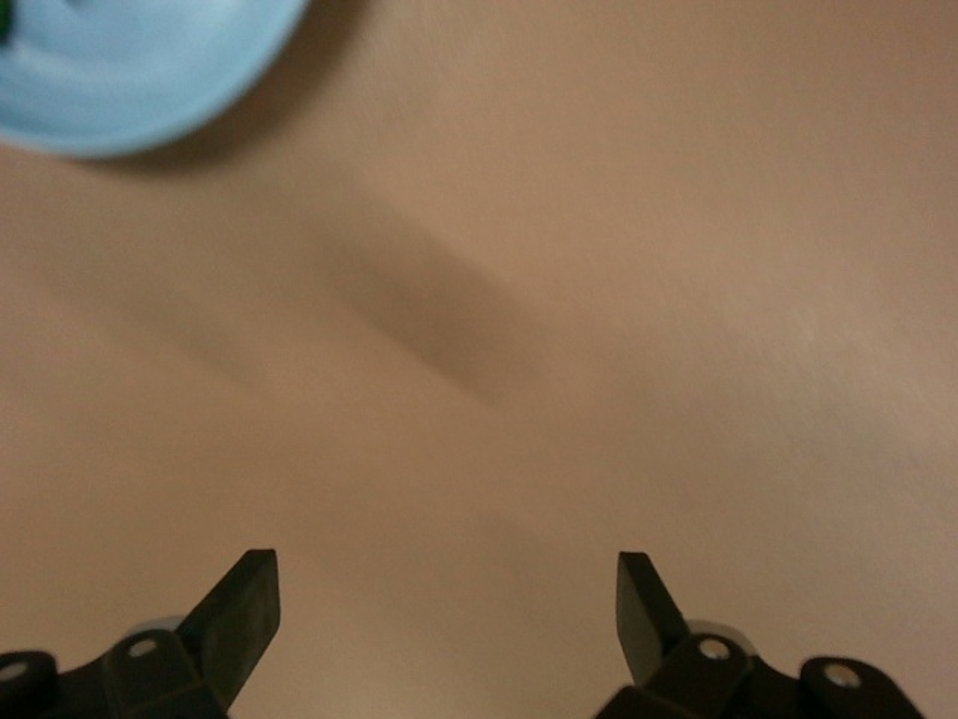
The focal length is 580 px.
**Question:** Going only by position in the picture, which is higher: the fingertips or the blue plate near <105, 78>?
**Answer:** The blue plate near <105, 78>.

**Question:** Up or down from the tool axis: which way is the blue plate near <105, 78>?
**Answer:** Up.

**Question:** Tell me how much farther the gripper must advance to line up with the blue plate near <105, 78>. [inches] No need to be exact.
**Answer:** Approximately 2 inches.

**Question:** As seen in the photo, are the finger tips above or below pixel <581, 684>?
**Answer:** Above.

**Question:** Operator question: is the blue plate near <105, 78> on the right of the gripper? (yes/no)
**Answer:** No.

